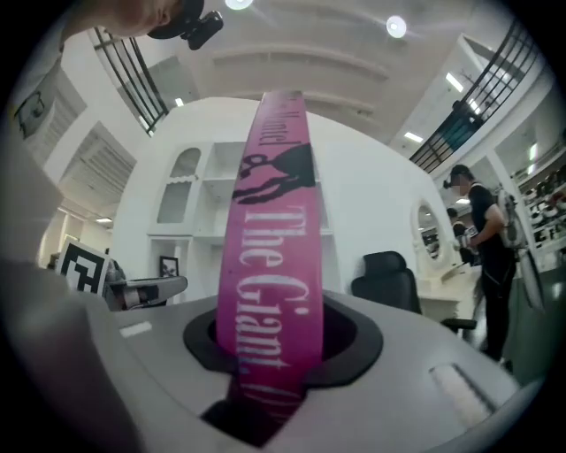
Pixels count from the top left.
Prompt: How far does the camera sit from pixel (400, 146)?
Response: Approx. 324 cm

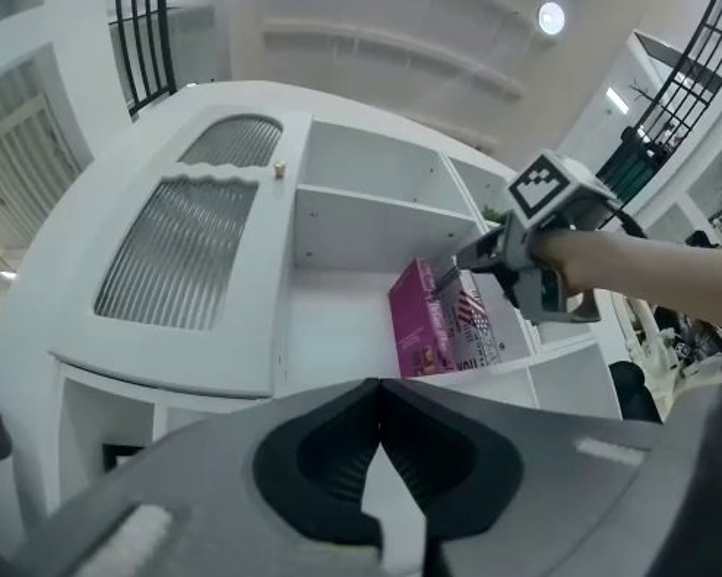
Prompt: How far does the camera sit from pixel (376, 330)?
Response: Approx. 53 cm

